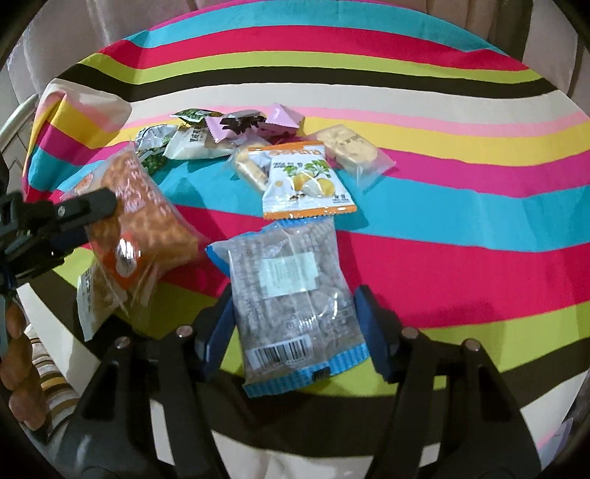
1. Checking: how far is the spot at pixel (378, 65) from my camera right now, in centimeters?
Around 26.7 centimeters.
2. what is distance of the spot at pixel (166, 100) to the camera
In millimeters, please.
286 millimeters or so.
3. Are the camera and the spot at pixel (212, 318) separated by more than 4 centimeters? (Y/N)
Y.
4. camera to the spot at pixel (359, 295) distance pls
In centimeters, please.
Around 10.7 centimeters.
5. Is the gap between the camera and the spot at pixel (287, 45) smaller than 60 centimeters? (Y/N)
Y.
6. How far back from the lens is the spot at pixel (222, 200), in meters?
About 0.169 meters from the camera.
